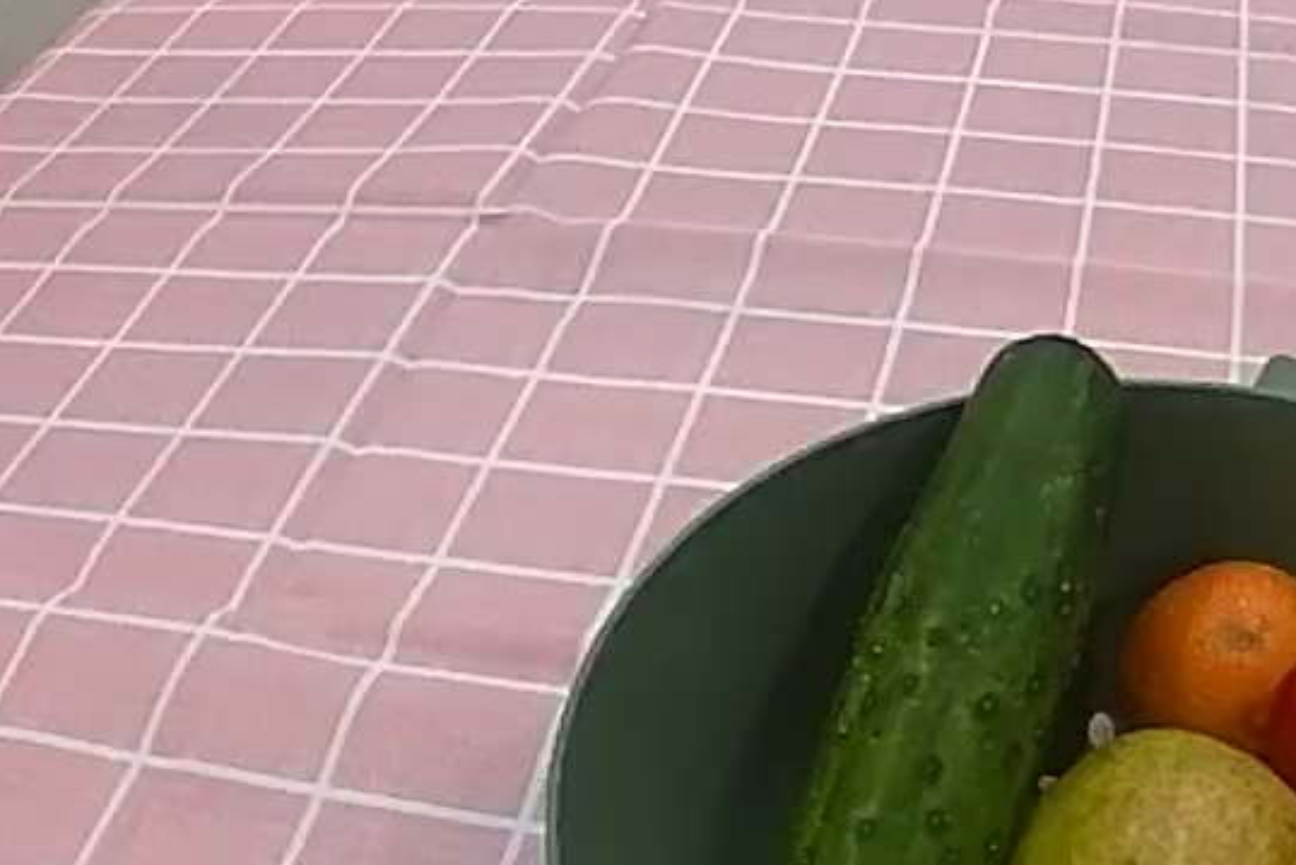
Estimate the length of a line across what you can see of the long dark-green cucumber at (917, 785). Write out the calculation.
Actual size: about 3.8 cm
Edge pixels: (812, 750), (1024, 821)
Size in the image = sqrt((1024 - 812)^2 + (821 - 750)^2) = 224 px
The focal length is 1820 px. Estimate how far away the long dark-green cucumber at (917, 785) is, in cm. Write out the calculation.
Depth = focal length * actual size / size in the image = 1820 * 3.8 / 224 = 30.9 cm
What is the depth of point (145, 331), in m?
0.52
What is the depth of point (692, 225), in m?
0.55
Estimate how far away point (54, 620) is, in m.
0.42
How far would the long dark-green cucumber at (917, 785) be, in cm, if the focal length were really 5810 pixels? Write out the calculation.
Depth = focal length * actual size / size in the image = 5810 * 3.8 / 224 = 98.6 cm
